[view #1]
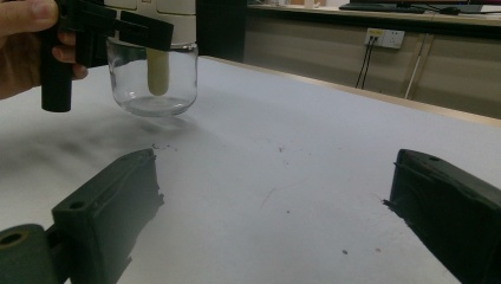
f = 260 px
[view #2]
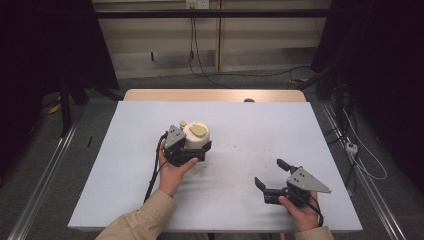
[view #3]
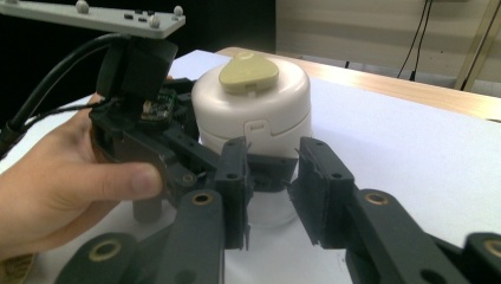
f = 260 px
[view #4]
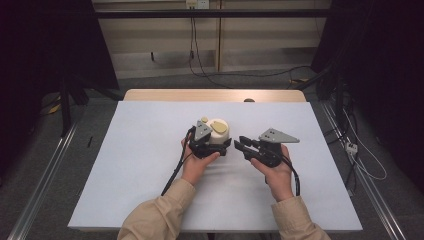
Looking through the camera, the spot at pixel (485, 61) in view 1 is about 43.4 inches away.
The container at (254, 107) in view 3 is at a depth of 5.6 inches.
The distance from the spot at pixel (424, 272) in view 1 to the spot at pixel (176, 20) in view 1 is 10.3 inches.
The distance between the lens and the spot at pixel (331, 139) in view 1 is 11.3 inches.
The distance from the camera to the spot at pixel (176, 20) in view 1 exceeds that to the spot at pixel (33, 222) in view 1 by 2.0 inches.
